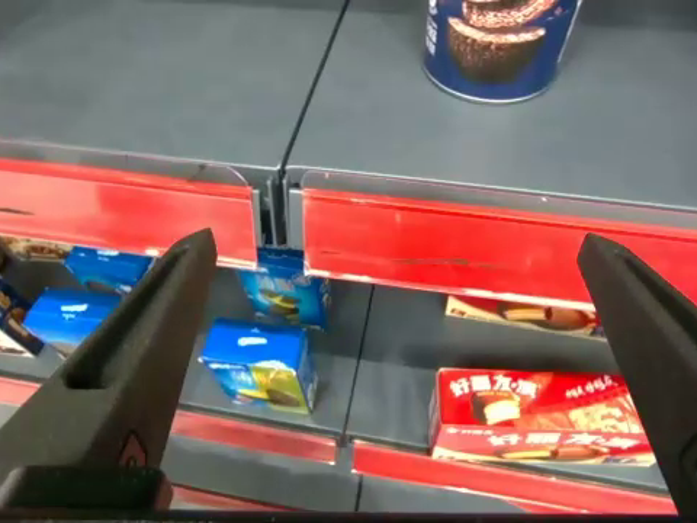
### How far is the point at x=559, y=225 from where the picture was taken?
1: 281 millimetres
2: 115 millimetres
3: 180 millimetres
3

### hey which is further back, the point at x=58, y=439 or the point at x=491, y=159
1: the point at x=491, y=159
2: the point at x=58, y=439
1

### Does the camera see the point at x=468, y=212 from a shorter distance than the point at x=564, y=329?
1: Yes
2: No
1

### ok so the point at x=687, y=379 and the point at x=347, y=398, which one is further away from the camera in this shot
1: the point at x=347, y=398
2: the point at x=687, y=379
1

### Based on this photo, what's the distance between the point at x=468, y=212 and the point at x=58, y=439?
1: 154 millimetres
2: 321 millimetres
1

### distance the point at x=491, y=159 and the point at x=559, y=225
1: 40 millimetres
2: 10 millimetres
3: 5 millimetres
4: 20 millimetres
1

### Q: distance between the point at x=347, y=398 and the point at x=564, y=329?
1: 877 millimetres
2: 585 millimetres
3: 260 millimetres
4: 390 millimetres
3

